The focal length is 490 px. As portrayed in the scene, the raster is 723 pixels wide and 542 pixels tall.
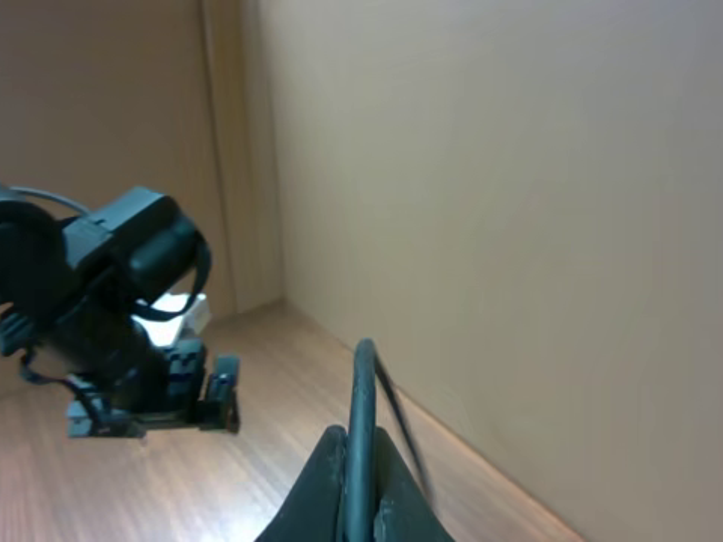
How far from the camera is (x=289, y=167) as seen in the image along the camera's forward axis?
34.54 inches

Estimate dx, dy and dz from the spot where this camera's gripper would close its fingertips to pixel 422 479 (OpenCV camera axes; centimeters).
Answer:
(8.0, 23.9, 54.4)

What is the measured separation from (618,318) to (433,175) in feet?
0.869

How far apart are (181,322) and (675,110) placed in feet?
1.426

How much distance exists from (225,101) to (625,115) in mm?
642

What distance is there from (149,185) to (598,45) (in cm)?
67.7

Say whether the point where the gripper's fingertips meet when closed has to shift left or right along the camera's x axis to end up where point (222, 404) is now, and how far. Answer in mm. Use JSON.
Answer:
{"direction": "left", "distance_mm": 108}

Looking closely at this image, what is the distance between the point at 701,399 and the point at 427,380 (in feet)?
1.219

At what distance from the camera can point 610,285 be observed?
1.496ft

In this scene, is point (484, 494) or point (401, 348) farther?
point (401, 348)

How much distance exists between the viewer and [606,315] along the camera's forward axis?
1.539 ft

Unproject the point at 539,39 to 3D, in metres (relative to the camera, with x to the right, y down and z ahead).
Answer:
(0.163, -0.212, 0.445)

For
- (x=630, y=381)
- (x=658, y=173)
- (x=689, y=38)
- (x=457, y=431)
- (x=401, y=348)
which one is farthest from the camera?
(x=401, y=348)

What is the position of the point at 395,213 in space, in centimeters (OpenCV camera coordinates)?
(4.7, -8.0, 67.8)

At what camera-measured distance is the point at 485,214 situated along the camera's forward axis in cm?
55.1

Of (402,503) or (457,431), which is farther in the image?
(457,431)

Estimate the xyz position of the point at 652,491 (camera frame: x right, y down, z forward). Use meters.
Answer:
(0.288, 0.218, 0.481)

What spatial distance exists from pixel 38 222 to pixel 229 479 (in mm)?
479

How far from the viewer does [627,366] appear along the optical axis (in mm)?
465

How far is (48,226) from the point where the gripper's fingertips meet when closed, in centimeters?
25.7

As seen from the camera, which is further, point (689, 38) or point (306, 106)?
point (306, 106)

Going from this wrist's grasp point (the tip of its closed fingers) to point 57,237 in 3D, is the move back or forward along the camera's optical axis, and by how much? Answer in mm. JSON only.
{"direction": "forward", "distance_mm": 183}

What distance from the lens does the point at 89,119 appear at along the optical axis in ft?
2.349

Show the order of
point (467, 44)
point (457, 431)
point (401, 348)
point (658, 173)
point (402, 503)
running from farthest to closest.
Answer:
point (401, 348) > point (457, 431) > point (467, 44) > point (658, 173) > point (402, 503)

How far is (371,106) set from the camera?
2.150 feet

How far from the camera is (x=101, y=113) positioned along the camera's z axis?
0.723 m

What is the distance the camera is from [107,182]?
76.1 centimetres
